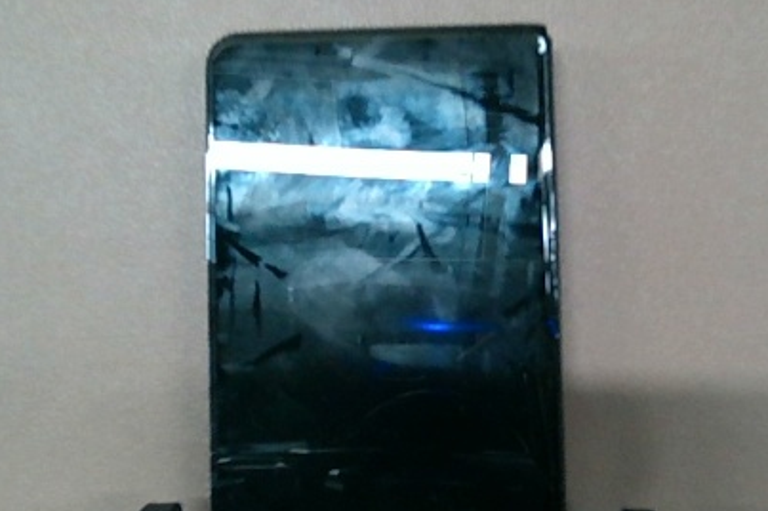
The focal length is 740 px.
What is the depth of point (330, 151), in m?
0.15
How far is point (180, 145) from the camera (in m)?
0.16
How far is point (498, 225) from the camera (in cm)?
14.6
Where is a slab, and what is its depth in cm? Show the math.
Location: (385, 370)
Endpoints: (210, 373), (560, 368)
Apparent size = √((560 - 210)² + (373 - 368)²) = 350 px
Physical size ≈ 6.9 cm
Distance = focal length · physical size / apparent size = 740 · 6.9 / 350 = 14.6 cm
